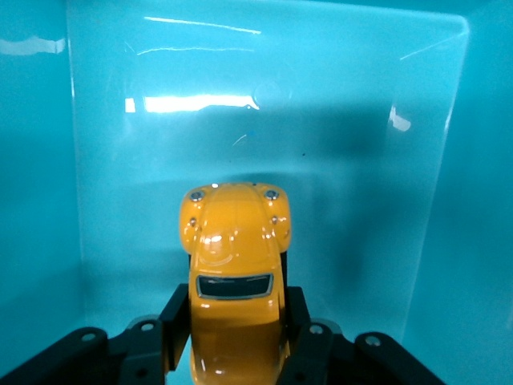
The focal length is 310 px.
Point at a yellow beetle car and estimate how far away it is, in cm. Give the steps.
Position in the image: (236, 234)
Edges: (189, 283), (285, 283)
Apparent span = 285 - 189 = 96 px
Actual span: about 4.0 cm
Depth = focal length * actual span / apparent span = 310 * 4.0 / 96 = 12.9 cm
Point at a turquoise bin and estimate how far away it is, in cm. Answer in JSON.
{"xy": [369, 107], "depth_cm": 18.3}
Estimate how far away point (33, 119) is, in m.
0.146
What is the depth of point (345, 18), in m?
0.171
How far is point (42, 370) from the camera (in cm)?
9.2
